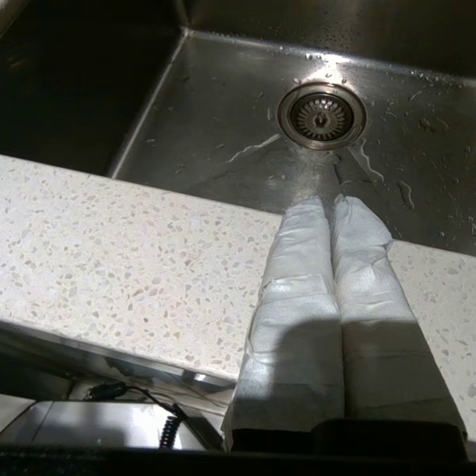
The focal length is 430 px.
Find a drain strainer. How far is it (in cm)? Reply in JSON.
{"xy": [322, 110], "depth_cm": 61.3}
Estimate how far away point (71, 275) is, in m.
0.25
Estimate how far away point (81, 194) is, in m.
0.27
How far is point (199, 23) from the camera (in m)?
0.66
